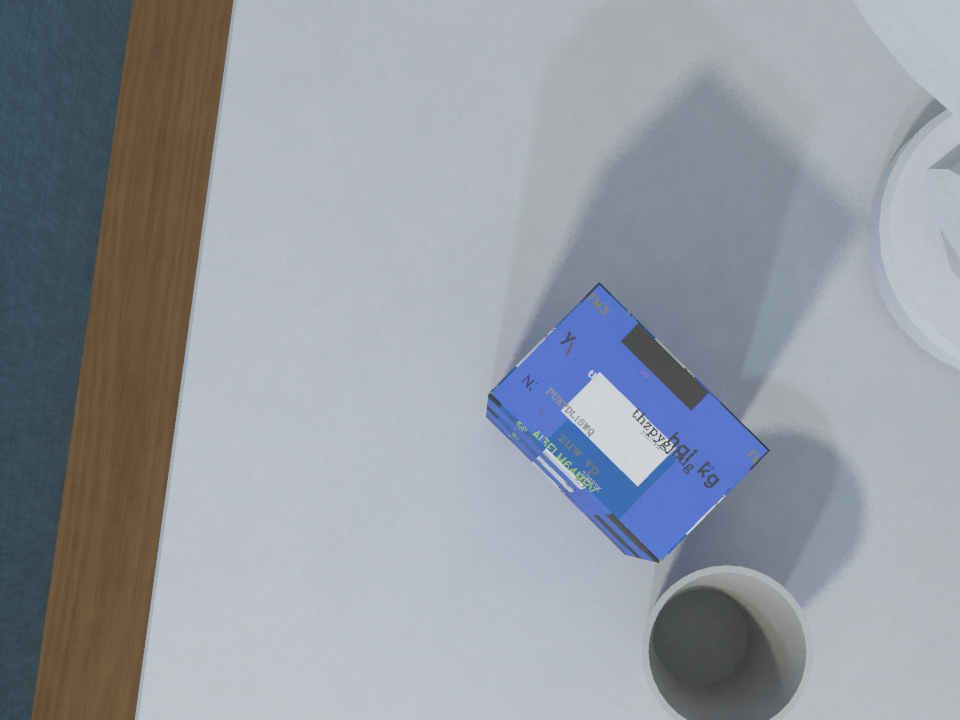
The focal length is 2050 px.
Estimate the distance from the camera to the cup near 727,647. Approximately 98.2 centimeters
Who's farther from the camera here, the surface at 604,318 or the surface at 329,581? The surface at 329,581
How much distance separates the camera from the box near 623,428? Approximately 80.9 centimeters
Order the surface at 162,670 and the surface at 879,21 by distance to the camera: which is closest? The surface at 879,21
